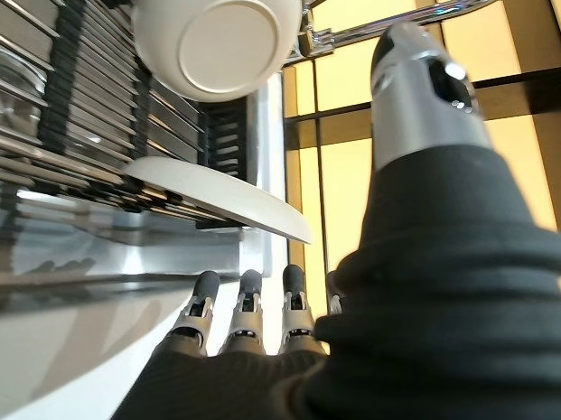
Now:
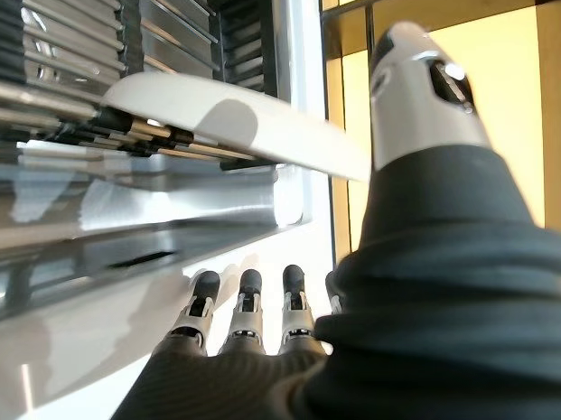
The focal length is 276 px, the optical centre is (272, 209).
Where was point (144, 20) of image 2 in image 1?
[150, 115]
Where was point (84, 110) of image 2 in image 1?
[111, 177]
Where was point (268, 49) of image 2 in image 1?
[242, 141]
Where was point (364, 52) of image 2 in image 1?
[315, 148]
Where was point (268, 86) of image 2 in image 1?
[240, 167]
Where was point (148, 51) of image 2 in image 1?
[150, 136]
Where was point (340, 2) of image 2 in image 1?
[298, 113]
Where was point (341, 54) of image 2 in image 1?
[299, 147]
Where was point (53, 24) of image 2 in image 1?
[88, 115]
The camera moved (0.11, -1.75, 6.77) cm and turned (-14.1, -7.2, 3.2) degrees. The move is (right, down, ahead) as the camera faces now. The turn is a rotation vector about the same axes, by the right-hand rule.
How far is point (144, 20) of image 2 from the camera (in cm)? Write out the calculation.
Same point in image 1: (150, 115)
Lens distortion: small
Without the rotation = (150, 115) rotated by (14.1, 7.2, -3.2) degrees = (171, 45)
Parallax in x = 171 - 144 = 27 px
Pixels from centre = 171 - 272 = -101 px
Depth = (focal length * move right - pixels from centre * move ahead) / parallax = (276 * 0.11 - (-101) * 6.77) / 27 = (30.36 - (-683.77)) / 27 = 714.13 / 27 = 26.4 cm
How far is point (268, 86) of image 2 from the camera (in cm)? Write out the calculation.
Same point in image 1: (240, 167)
Lens distortion: small
Without the rotation = (240, 167) rotated by (14.1, 7.2, -3.2) degrees = (270, 95)
Parallax in y = 95 - 86 = 9 px, too small to triangulate
Depth by eye ~ 31.1 cm
